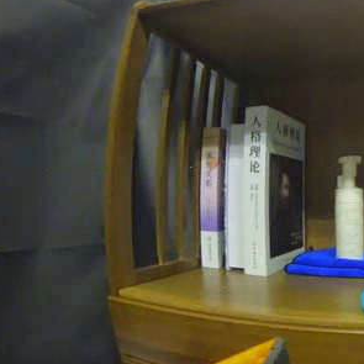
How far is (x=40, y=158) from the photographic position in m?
1.046

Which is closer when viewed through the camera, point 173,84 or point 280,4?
point 280,4

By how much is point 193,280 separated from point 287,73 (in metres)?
0.421

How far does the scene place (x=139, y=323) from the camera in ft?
1.426

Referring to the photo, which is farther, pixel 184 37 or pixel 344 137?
pixel 344 137

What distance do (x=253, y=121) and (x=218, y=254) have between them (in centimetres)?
23.3

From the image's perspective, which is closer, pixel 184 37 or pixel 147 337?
pixel 147 337

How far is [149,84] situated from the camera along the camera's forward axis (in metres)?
1.347

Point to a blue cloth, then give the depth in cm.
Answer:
(332, 265), 52.3 cm

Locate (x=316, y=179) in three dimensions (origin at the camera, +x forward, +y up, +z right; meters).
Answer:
(0.686, 0.005, 0.237)

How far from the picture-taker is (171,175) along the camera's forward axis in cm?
62.0

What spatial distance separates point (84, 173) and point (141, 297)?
752mm

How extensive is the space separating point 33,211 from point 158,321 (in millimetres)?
704

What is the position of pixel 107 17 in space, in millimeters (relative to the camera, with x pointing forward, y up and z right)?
(1240, 587, -302)

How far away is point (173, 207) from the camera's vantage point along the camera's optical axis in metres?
0.619

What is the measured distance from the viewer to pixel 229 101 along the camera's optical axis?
0.733 meters

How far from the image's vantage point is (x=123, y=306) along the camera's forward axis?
448mm

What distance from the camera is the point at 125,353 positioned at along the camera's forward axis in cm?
44.8
